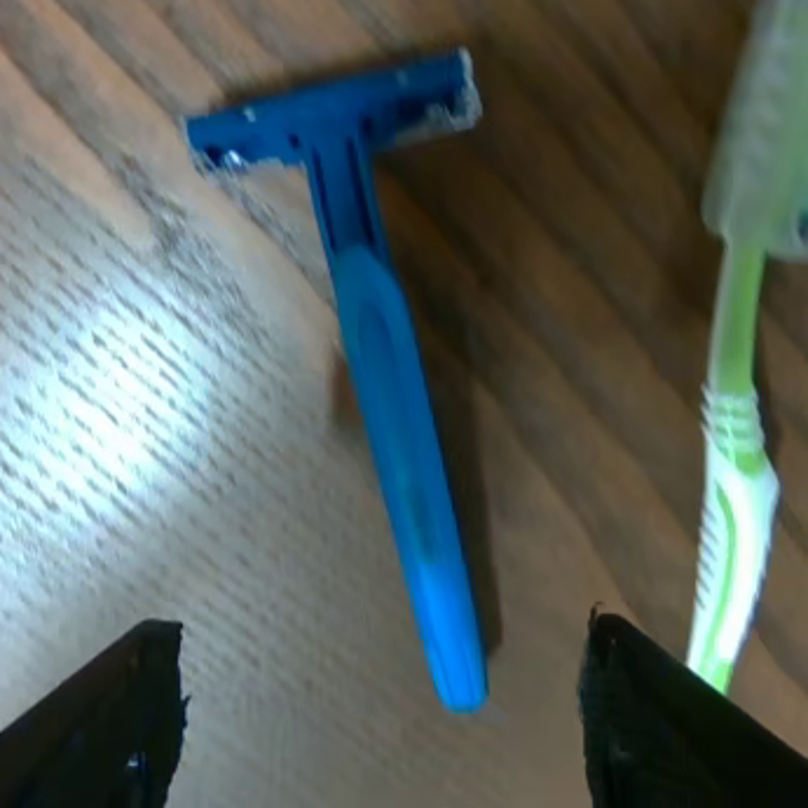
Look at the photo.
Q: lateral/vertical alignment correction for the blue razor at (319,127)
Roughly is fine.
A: 1 cm left and 6 cm up.
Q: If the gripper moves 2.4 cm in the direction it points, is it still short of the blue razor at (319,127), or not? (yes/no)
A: Yes.
